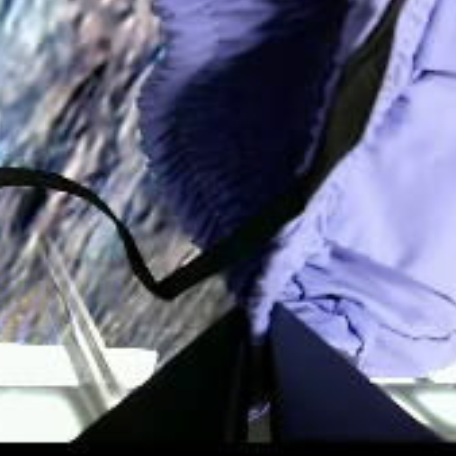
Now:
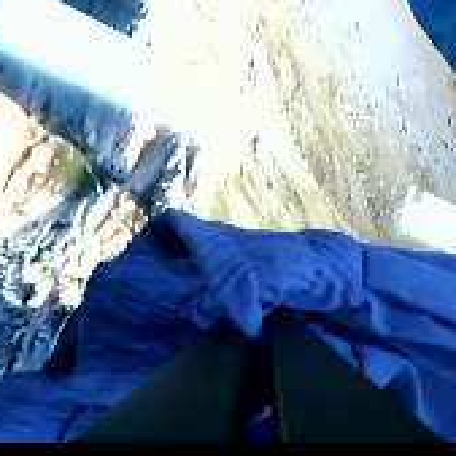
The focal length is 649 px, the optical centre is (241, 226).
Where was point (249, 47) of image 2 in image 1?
out of view
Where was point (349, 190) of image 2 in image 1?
out of view
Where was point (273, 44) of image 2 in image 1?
out of view
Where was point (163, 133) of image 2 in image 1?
out of view
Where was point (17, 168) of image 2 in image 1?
out of view
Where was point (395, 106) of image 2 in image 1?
out of view
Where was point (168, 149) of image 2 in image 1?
out of view
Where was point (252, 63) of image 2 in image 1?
out of view
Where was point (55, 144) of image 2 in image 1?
out of view
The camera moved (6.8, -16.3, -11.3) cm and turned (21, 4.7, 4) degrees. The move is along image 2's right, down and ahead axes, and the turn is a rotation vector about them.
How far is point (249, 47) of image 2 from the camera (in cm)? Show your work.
In image 1: out of view, so can't triangulate
Depth ≈ 35.1 cm
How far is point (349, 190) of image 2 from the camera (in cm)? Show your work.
In image 1: out of view, so can't triangulate
Depth ≈ 39.8 cm
